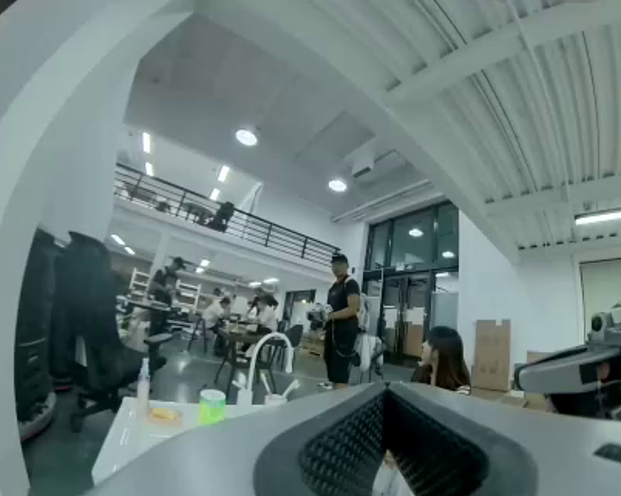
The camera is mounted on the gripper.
[request] Pixel (x=459, y=65) and pixel (x=200, y=376): which is further from the camera?
[reply] pixel (x=200, y=376)
[request] Could you tell me how far apart pixel (x=249, y=129) and pixel (x=258, y=334) really are (m)?
[reply] roughly 5.30 metres
[request] Estimate the camera's range to pixel (x=258, y=334). (in m)
[reply] roughly 2.67 metres
[request] depth from camera for pixel (x=374, y=84)
(in m)
[reply] roughly 1.45 metres
[request] What's the range from the camera to pixel (x=393, y=91) (m)?
[reply] roughly 1.49 metres
[request] Is distance camera to pixel (x=405, y=252) smaller than 10 metres? True or false?
[reply] true
